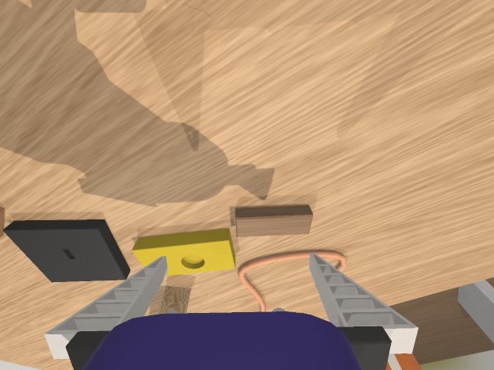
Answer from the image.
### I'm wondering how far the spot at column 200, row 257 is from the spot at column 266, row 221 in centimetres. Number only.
7.7

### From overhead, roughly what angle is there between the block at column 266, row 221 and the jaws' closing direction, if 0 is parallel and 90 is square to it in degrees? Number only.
1

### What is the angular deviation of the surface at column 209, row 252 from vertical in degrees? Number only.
90

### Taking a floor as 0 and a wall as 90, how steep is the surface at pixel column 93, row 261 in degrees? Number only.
0

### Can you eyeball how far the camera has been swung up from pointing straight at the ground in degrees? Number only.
36

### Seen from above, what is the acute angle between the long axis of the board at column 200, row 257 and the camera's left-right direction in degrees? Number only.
6

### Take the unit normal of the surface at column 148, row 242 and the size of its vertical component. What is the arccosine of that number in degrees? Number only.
90

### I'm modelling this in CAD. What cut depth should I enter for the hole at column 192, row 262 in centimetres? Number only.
0.5

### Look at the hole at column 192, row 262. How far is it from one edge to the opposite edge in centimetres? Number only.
2.1

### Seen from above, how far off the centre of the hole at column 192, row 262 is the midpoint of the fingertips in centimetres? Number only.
7.2

